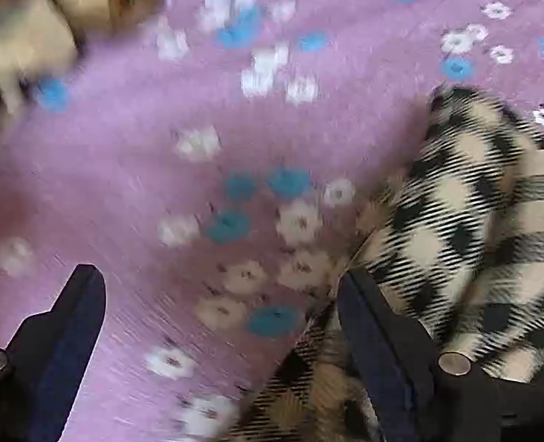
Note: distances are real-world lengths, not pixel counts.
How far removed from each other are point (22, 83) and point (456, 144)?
0.929 ft

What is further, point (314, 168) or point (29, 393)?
point (314, 168)

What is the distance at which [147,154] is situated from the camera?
27.9 cm

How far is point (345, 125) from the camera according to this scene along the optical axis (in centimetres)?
27.9

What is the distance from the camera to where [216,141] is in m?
0.28

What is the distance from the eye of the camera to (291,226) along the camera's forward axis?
10.04 inches

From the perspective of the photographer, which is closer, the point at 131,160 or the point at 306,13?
the point at 131,160

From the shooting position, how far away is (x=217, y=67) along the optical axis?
303 millimetres

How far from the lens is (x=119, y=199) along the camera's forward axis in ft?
0.88

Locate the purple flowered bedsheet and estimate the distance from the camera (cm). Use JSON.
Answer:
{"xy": [229, 107], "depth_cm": 28.9}

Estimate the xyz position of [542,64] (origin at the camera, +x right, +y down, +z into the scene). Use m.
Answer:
(0.217, -0.113, 0.289)

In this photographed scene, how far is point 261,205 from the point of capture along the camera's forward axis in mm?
261

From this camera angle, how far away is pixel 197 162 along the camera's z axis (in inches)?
10.81

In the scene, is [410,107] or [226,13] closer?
[410,107]

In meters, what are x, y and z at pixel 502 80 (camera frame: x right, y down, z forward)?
(0.172, -0.096, 0.285)

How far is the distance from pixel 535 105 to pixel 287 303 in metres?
0.22

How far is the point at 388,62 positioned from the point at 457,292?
0.18 meters

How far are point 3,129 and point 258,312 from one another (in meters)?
0.23
